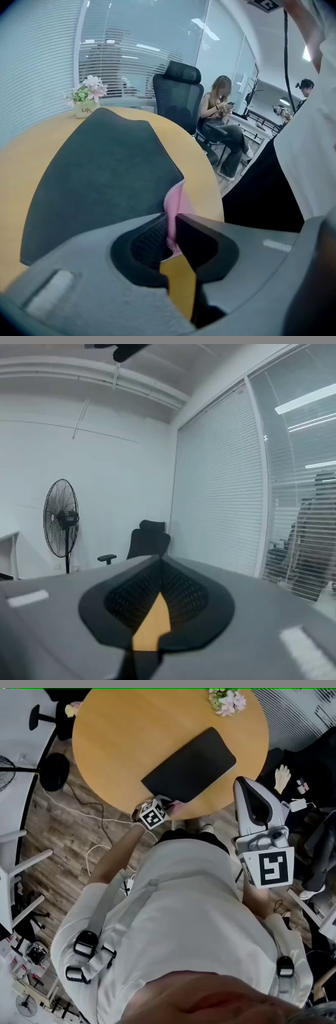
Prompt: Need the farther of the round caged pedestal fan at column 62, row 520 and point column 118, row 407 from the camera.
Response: point column 118, row 407

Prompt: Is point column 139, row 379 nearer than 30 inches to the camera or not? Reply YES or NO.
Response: NO

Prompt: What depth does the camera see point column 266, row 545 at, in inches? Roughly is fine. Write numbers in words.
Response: twenty-five inches

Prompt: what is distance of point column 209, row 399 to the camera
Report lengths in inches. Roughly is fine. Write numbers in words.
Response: thirty-eight inches

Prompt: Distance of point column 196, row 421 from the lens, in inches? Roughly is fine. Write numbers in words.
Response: forty-eight inches

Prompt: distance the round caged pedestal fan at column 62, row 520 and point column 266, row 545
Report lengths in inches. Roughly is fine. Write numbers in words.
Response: sixty-six inches

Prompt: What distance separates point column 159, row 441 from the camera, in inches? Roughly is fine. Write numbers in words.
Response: sixty-eight inches

